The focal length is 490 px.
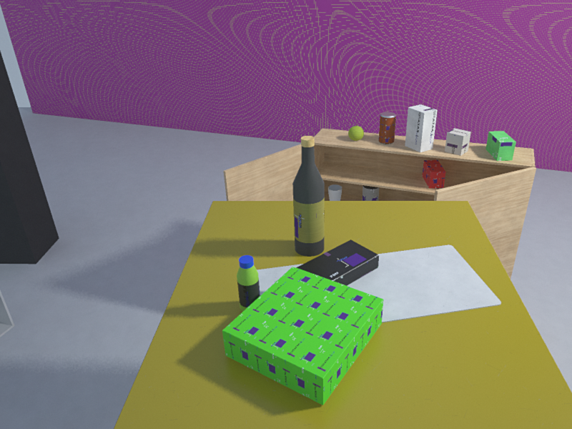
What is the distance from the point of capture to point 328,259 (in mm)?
1140

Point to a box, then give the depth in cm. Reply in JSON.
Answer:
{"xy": [343, 263], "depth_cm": 112.5}

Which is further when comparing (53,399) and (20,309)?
(20,309)

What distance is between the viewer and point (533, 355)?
2.989 ft

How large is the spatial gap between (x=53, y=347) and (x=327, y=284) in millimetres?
1734

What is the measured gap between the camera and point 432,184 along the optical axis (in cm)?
202.9

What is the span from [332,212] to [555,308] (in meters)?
1.542

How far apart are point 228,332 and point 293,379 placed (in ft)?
0.484

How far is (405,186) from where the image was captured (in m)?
2.065

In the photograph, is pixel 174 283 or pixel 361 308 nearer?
pixel 361 308

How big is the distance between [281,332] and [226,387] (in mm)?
138

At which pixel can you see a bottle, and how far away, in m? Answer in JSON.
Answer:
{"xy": [247, 282], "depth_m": 1.003}

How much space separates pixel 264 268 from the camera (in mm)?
1189

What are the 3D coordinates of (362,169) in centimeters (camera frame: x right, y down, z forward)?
(35.0, -20.9, 223.6)

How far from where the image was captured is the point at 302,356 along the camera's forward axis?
2.758 feet

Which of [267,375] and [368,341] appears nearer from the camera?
[267,375]

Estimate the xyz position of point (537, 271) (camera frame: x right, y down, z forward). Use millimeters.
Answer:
(1338, 303, 2590)

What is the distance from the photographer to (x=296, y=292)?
996mm

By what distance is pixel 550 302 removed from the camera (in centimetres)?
237.1
